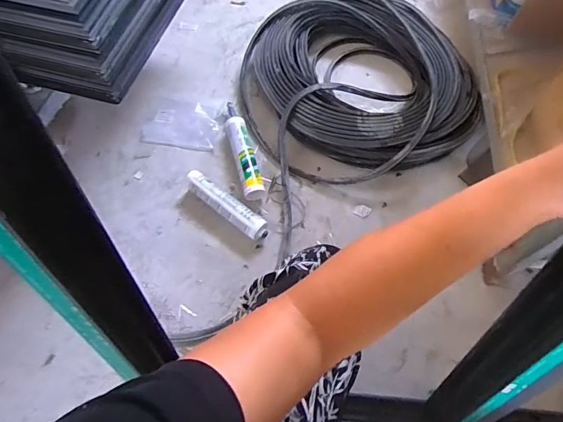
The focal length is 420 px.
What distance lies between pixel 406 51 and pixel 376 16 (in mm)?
142

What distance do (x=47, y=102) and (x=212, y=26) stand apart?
557mm

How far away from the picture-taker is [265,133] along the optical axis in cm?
109.8

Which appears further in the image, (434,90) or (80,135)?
(80,135)

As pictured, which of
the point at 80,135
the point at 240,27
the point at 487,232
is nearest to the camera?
the point at 487,232

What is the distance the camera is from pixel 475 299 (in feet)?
2.95

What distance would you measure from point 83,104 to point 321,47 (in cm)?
65.6

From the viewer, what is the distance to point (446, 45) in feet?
3.52

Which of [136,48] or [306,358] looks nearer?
[306,358]

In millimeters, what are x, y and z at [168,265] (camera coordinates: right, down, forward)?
(-245, 117, 966)

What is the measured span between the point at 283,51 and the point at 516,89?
59.1cm

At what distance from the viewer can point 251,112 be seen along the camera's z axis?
3.687ft

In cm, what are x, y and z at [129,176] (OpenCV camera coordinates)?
(-36.9, -8.8, 106.6)

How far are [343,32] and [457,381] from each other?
94.5 cm

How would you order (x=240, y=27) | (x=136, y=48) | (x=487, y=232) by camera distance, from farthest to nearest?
1. (x=240, y=27)
2. (x=136, y=48)
3. (x=487, y=232)

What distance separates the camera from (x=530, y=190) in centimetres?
29.0

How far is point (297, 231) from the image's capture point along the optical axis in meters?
0.97

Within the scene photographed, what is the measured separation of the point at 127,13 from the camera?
795 mm

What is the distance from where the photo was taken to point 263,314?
1.136 feet

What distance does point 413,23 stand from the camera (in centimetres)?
108.5

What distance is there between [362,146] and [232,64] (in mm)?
465

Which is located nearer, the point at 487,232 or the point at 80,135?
the point at 487,232

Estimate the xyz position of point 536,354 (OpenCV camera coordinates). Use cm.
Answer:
(27.4, 15.4, 43.8)
